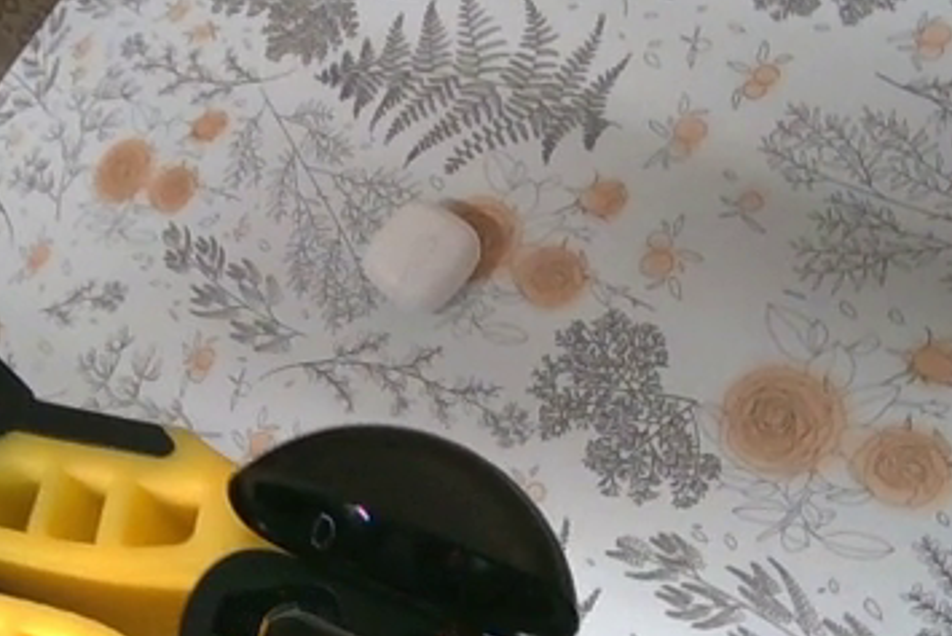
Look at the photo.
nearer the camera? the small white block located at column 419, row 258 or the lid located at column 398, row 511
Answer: The lid
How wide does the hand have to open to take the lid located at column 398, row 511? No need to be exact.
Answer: 2 centimeters
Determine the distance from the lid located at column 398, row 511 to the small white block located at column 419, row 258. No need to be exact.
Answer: 33 centimeters
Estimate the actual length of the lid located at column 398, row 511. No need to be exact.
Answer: 4 centimeters
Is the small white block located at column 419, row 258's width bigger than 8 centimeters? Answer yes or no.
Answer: No
